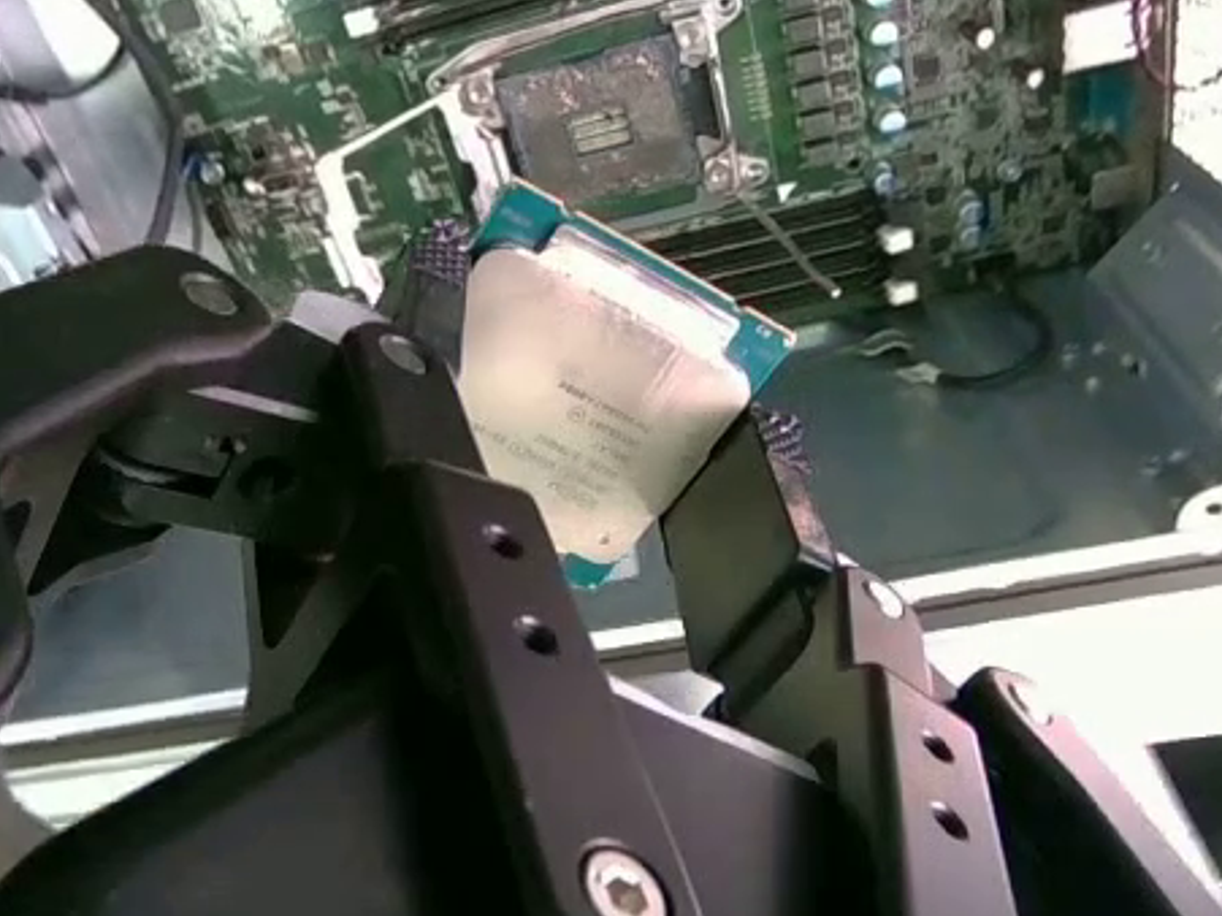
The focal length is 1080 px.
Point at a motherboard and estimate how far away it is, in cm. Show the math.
Location: (797, 42)
Edge pixels: (169, 63), (1131, 63)
Apparent size = 1131 − 169 = 962 px
True size ≈ 30.3 cm
Depth = focal length × true size / apparent size = 1080 × 30.3 / 962 = 34.0 cm
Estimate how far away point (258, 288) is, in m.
0.403
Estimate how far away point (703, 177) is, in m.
0.362
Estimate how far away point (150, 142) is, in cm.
38.6
